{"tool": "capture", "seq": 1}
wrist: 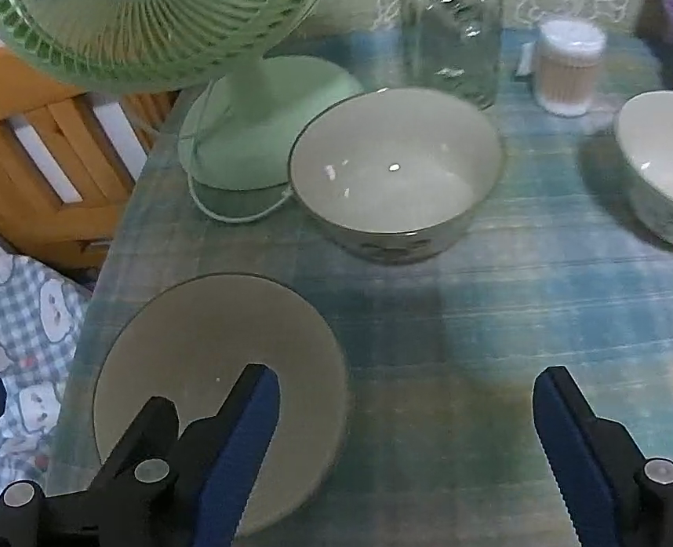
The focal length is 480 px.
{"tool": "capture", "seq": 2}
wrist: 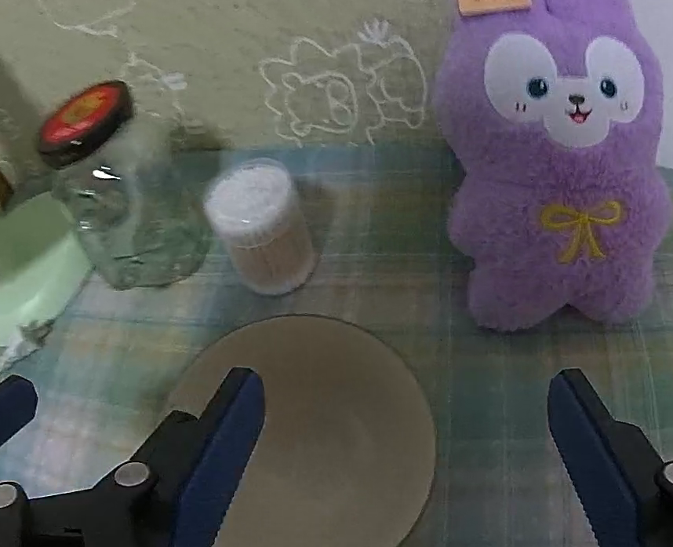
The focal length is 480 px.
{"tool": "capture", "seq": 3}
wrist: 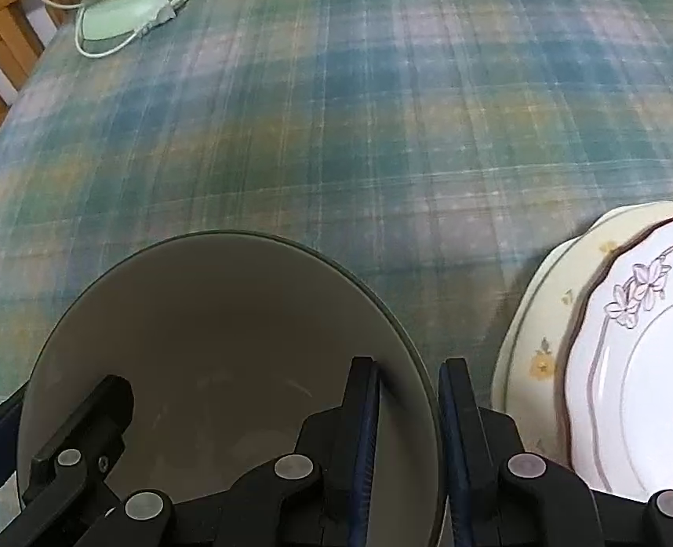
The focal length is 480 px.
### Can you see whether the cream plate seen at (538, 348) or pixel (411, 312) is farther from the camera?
pixel (411, 312)

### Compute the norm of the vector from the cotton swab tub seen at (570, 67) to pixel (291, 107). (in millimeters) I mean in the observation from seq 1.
235

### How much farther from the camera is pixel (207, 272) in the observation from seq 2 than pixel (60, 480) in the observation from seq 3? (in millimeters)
258

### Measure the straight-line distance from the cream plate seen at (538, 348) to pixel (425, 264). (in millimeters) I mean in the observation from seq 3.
87

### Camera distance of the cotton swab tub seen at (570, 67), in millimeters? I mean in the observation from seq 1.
329

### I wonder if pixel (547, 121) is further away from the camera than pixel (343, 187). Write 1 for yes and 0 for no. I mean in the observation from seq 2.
0

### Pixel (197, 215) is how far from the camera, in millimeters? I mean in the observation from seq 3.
294

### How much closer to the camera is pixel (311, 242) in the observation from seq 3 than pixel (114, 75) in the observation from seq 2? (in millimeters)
93

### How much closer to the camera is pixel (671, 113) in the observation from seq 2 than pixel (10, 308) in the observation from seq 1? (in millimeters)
362

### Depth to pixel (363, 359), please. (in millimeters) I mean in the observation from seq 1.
282

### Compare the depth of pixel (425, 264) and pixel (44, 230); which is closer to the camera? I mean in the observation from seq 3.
pixel (425, 264)

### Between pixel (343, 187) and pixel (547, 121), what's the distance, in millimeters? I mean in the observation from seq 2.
185

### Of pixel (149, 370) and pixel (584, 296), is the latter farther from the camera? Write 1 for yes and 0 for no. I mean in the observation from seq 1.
1

